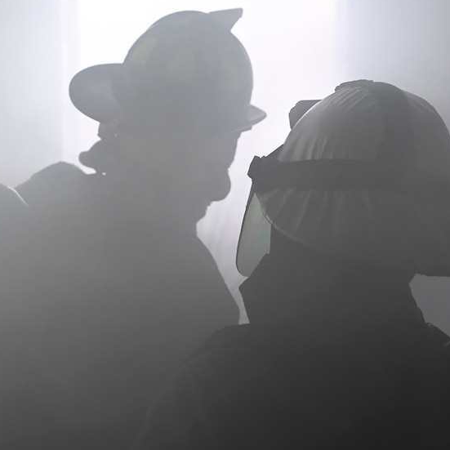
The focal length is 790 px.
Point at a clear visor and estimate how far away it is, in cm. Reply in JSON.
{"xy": [252, 237], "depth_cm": 99.5}
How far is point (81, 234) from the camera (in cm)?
112.3
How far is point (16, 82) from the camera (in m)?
1.363
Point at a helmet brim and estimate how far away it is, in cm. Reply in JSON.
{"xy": [107, 101], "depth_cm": 125.7}
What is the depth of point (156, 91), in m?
1.162
